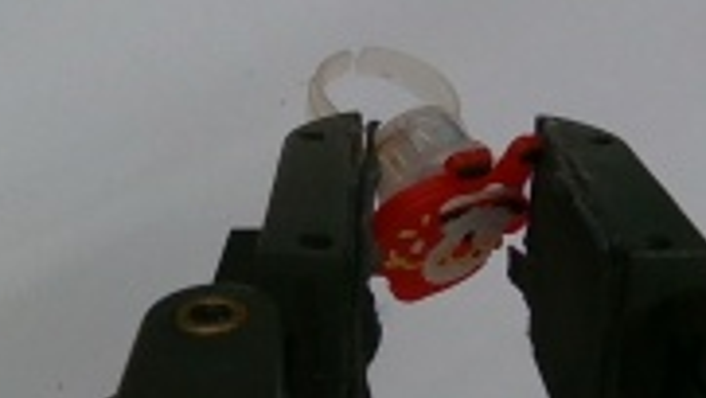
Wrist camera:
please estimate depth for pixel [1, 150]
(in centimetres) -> roughly 20.4 centimetres
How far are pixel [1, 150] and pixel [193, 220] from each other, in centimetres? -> roughly 4.8 centimetres
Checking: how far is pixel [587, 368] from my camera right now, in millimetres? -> roughly 84 millimetres
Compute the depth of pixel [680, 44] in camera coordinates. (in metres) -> roughly 0.256 metres
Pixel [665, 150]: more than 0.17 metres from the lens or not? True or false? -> true
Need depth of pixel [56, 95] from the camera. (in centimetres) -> roughly 21.2 centimetres
